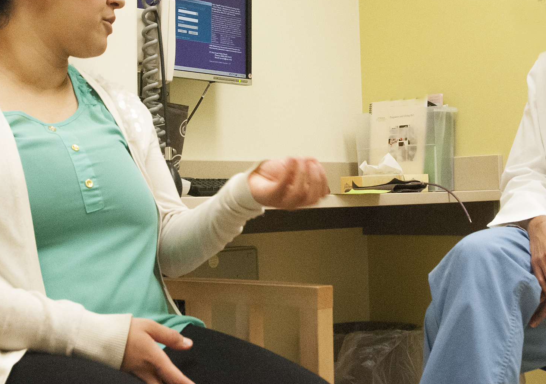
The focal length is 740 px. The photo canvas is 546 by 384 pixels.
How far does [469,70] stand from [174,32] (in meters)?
1.05

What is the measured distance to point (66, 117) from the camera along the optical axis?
1.18 m

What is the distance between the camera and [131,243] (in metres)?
1.16

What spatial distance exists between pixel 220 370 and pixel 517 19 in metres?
1.69

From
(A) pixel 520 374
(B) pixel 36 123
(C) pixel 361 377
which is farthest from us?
(C) pixel 361 377

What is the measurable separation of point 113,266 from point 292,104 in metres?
1.51

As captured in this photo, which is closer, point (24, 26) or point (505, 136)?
point (24, 26)

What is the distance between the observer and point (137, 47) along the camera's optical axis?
168 centimetres

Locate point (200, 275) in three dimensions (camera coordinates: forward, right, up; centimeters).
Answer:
(231, -22, -26)

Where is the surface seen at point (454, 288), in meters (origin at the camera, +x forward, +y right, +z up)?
(1.42, 0.35, -0.19)

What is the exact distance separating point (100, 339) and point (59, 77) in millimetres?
461

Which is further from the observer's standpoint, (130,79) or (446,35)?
(446,35)

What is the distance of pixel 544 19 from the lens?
2233 millimetres

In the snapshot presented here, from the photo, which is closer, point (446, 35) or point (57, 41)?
point (57, 41)

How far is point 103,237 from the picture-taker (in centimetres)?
113

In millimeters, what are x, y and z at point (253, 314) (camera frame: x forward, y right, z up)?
(1297, -33, -211)

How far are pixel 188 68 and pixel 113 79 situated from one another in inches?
25.1

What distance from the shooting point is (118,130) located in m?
1.24

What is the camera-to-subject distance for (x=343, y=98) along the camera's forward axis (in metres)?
2.72

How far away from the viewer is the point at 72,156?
111 centimetres

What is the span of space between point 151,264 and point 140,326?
210 mm

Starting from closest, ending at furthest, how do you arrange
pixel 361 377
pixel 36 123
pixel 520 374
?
pixel 36 123
pixel 520 374
pixel 361 377

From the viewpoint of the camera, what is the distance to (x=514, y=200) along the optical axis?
1646 millimetres
